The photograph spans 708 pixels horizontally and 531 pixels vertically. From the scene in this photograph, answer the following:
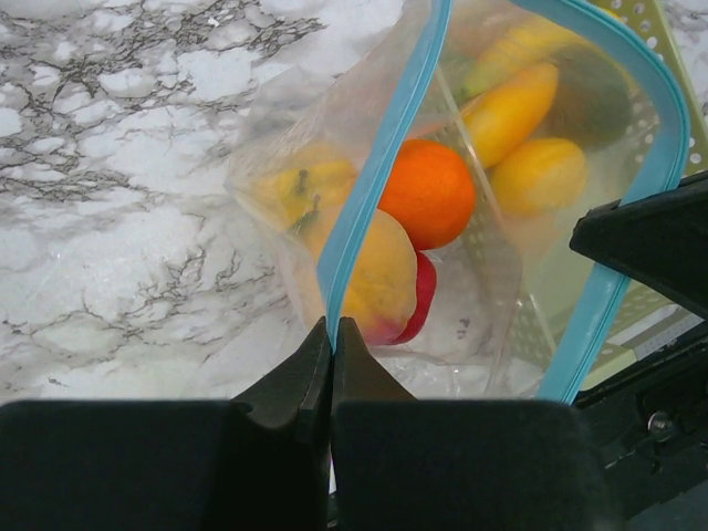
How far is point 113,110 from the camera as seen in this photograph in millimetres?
329

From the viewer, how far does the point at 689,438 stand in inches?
17.33

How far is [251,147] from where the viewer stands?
35.2 centimetres

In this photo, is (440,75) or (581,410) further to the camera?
(581,410)

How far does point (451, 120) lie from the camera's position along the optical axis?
30.5cm

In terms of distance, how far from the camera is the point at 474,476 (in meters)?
0.030

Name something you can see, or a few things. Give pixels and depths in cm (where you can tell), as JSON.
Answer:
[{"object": "yellow-orange fruit", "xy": [382, 277], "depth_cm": 21.9}, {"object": "zipper", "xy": [376, 188]}, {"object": "red apple", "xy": [424, 297]}, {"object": "zip-top bag", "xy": [277, 210]}]

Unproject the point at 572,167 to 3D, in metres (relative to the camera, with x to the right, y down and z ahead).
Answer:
(0.173, -0.083, 0.347)

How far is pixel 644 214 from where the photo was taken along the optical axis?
138 mm

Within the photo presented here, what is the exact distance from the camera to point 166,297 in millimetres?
336

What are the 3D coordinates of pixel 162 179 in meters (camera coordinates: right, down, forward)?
(-0.153, -0.071, 0.336)

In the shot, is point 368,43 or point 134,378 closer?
point 134,378

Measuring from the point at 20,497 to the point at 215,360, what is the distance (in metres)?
0.331

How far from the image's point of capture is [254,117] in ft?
1.158

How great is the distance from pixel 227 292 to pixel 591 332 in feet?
0.876

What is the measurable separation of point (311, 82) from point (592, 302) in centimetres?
29.4

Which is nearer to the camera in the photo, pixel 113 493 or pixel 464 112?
pixel 113 493

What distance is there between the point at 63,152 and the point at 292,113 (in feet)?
0.576
